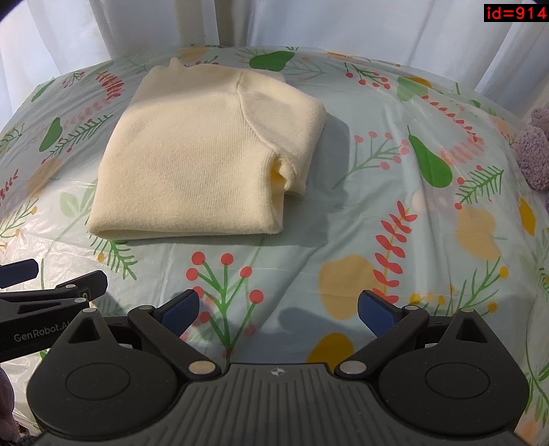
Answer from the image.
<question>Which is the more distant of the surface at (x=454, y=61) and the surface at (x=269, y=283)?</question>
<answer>the surface at (x=454, y=61)</answer>
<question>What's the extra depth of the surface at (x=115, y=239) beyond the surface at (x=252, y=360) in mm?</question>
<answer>about 30 mm</answer>
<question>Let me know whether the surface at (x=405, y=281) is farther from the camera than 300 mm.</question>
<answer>no</answer>
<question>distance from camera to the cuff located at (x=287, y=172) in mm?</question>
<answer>about 191 mm</answer>
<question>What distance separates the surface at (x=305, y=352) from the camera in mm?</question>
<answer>about 186 mm</answer>
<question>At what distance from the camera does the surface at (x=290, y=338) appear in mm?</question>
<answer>about 190 mm</answer>
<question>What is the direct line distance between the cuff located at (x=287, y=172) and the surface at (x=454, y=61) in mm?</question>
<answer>about 503 mm</answer>
